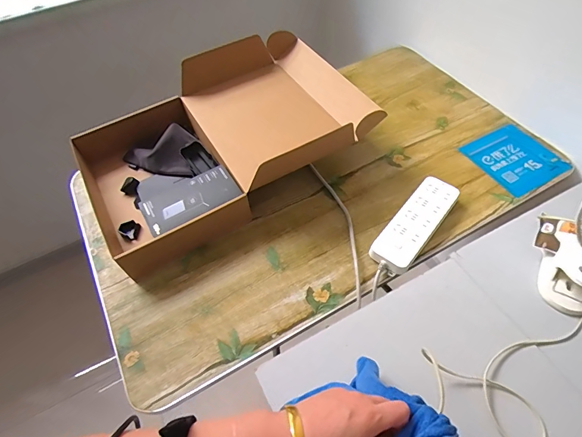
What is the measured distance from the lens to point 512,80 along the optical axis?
56.84 inches

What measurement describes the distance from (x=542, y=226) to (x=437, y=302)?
0.850ft

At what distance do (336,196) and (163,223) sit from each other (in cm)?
34.8

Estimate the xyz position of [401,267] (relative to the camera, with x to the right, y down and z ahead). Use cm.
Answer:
(19.4, 8.5, 65.1)

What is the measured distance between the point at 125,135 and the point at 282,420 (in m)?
0.731

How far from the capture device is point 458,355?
56.5cm

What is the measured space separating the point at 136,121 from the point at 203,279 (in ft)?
1.316

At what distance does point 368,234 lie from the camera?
72.2 cm

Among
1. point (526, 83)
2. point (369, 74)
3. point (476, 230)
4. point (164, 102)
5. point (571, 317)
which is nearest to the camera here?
point (571, 317)

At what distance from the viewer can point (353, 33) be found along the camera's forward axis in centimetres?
150.6

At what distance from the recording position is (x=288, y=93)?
875 mm

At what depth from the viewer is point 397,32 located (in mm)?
1493

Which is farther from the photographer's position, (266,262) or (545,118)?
(545,118)

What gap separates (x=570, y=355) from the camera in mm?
571

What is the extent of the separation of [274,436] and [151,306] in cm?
42.9

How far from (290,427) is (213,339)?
0.337 metres

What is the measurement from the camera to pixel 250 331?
625mm

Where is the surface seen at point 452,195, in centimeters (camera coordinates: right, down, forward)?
(32.0, -4.5, 73.2)

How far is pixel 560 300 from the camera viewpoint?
0.608m

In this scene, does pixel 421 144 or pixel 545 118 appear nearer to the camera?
pixel 421 144

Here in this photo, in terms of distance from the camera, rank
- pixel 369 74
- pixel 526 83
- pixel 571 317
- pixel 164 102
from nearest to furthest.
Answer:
pixel 571 317 → pixel 164 102 → pixel 369 74 → pixel 526 83

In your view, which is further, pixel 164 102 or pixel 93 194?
pixel 164 102

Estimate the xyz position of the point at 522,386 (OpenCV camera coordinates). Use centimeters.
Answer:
(34.4, 25.0, 55.0)
